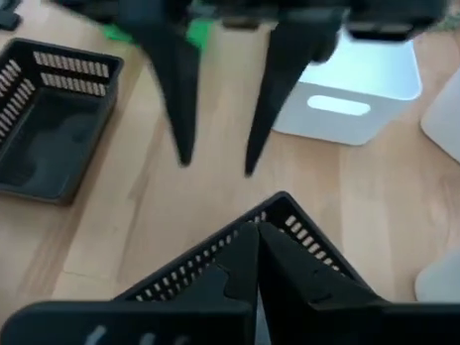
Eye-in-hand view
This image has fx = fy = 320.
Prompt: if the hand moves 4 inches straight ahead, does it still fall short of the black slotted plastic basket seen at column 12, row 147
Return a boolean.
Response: true

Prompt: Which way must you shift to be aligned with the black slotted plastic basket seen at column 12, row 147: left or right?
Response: left

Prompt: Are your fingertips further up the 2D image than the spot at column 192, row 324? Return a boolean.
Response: true

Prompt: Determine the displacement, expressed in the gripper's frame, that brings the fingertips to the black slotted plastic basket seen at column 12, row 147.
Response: left by 8.3 inches / down by 0.8 inches / forward by 7.7 inches

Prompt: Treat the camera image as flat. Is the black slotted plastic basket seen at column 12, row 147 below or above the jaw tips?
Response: above

